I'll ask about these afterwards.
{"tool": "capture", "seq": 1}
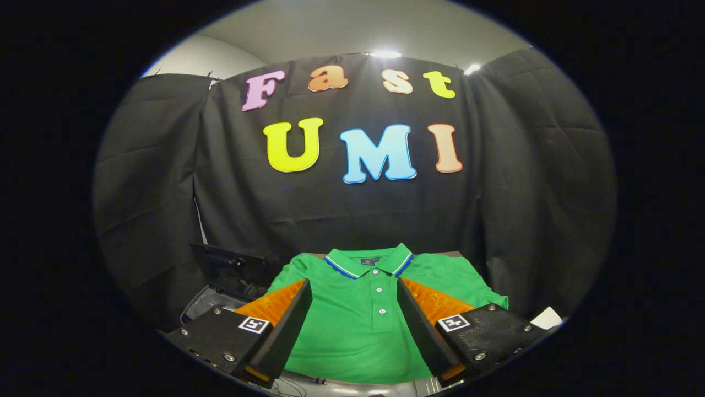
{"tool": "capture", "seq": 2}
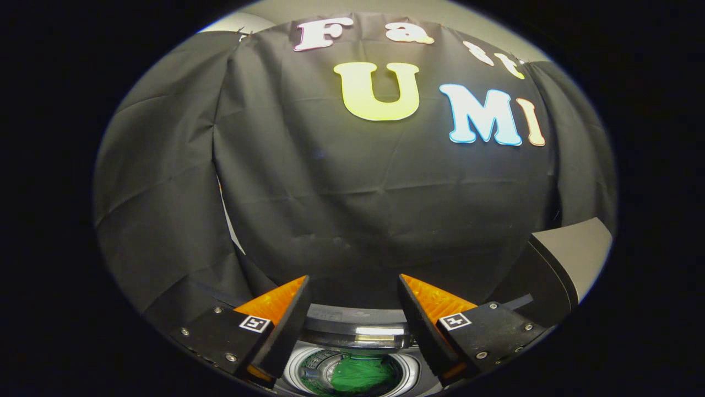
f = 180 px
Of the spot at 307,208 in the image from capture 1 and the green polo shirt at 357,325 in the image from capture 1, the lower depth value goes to the green polo shirt at 357,325 in the image from capture 1.
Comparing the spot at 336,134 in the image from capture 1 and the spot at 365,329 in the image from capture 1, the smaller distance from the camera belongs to the spot at 365,329 in the image from capture 1.
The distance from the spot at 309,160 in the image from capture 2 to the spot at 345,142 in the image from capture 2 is 13.1 cm.
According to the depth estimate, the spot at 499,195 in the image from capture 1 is 66.5 cm from the camera.
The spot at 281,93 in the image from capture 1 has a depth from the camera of 75.6 cm.
